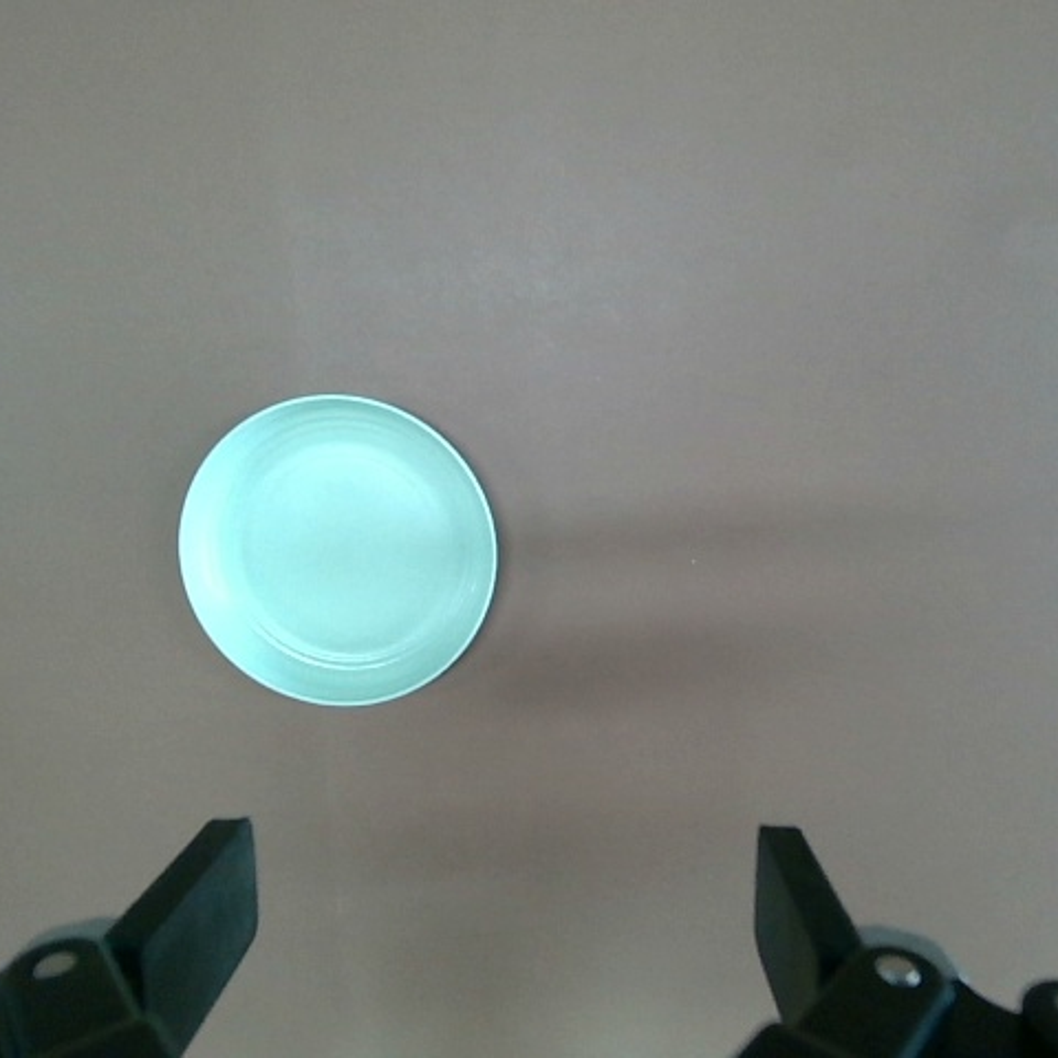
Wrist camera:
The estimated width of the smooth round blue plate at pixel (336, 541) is 19.9 centimeters.
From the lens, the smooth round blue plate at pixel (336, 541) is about 55.2 centimeters away.
